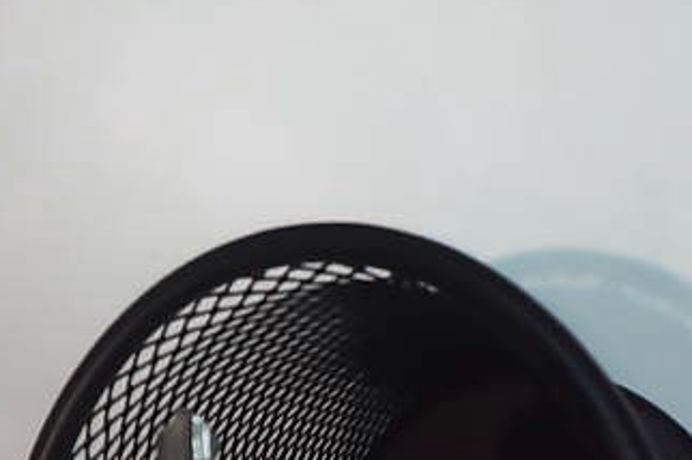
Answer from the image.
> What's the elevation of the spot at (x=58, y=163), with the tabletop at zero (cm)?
0.0
